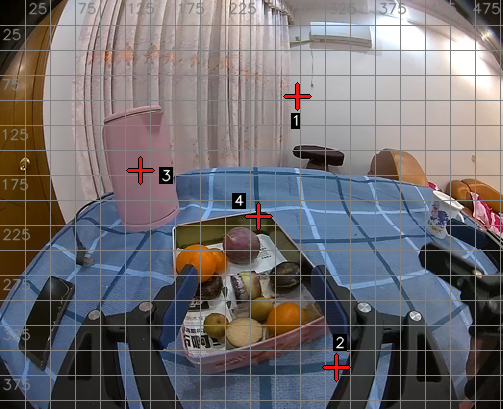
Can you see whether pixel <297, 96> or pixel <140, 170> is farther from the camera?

pixel <297, 96>

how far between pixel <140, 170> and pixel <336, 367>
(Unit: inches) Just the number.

15.5

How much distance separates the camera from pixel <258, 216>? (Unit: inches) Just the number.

12.0

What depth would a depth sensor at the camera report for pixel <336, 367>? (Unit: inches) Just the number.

5.3

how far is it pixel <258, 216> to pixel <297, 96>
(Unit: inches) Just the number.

102.5

